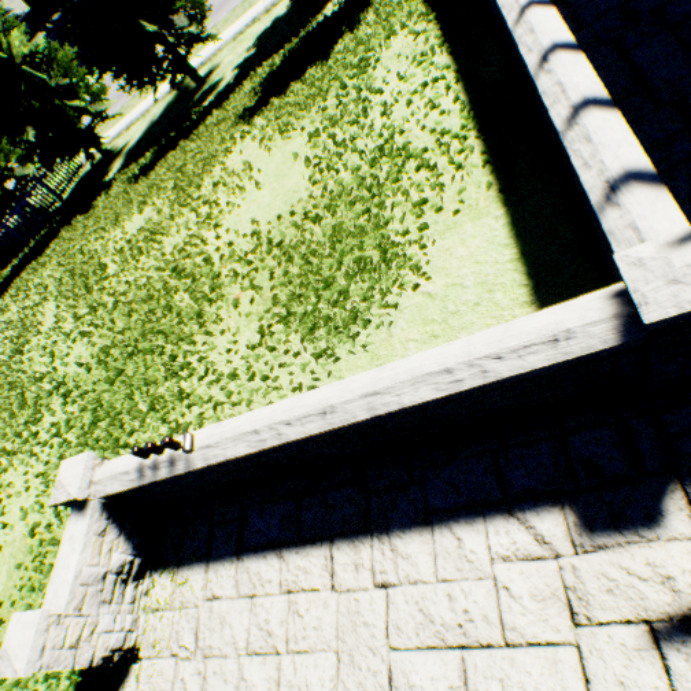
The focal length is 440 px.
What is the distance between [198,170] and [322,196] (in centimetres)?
522

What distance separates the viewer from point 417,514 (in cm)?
314

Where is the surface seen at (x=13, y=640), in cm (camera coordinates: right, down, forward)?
(-257, 230, 340)

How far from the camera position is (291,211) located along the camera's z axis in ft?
20.9

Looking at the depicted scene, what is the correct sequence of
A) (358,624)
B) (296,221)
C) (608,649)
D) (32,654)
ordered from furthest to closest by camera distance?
(296,221)
(32,654)
(358,624)
(608,649)

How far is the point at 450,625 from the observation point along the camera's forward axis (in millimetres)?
2668

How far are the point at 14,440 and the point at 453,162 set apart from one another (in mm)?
8358

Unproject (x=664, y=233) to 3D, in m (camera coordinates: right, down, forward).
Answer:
(1.68, -0.58, 2.27)

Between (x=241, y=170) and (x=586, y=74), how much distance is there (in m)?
6.52

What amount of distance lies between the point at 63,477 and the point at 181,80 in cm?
1938

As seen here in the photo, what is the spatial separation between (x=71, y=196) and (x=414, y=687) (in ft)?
75.6

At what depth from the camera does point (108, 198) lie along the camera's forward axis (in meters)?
14.0

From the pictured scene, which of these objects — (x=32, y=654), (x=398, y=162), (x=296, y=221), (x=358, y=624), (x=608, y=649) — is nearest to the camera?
(x=608, y=649)

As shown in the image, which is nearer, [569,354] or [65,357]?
[569,354]

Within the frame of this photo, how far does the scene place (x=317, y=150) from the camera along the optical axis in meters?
7.14

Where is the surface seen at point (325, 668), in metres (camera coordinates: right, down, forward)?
(-0.13, 2.29, 2.98)

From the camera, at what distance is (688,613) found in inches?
82.2

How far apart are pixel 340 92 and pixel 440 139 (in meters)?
3.49

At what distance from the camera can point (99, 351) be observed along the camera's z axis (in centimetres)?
763

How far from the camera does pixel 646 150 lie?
3.54 metres

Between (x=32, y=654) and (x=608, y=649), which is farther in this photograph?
(x=32, y=654)

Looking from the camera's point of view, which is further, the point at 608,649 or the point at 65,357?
the point at 65,357

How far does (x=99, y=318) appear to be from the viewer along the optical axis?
8.64m
